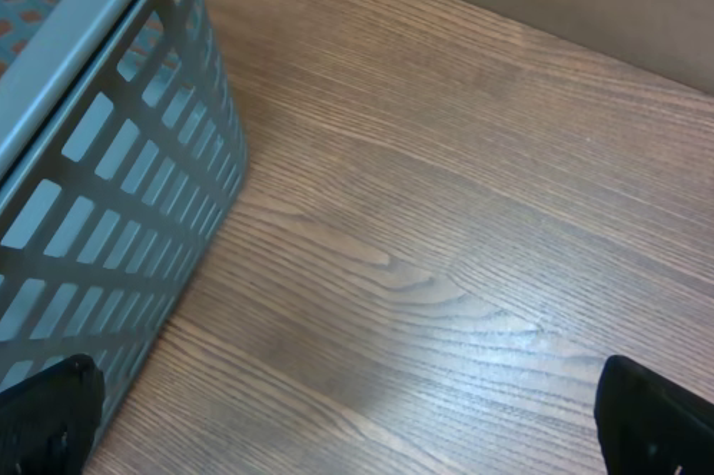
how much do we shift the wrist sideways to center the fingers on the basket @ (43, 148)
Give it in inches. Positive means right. -3.4
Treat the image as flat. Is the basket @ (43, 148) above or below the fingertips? above
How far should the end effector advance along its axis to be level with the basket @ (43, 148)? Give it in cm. 5.7
